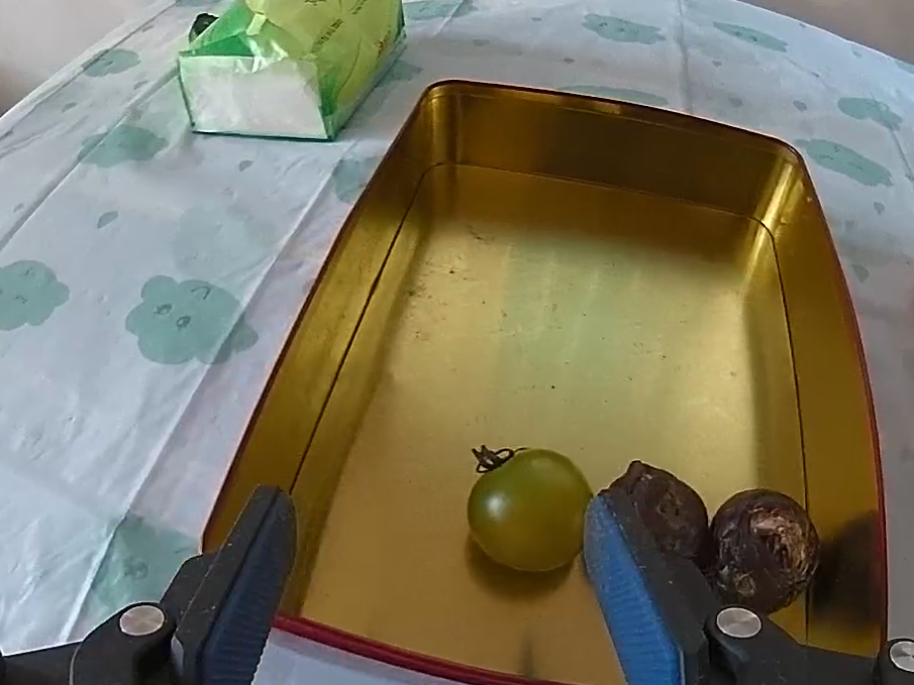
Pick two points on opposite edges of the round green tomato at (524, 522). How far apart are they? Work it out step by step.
True size ≈ 3.5 cm
Opposite edges: (515, 569), (539, 448)
Apparent size = √((539 - 515)² + (569 - 448)²) = 123 px
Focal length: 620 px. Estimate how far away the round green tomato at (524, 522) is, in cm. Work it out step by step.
Distance = focal length · true size / apparent size = 620 · 3.5 / 123 = 17.6 cm
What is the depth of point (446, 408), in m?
0.217
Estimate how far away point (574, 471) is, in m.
0.170
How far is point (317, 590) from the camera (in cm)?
17.6
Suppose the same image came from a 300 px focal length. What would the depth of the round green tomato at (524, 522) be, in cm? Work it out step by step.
Distance = focal length · true size / apparent size = 300 · 3.5 / 123 = 8.5 cm
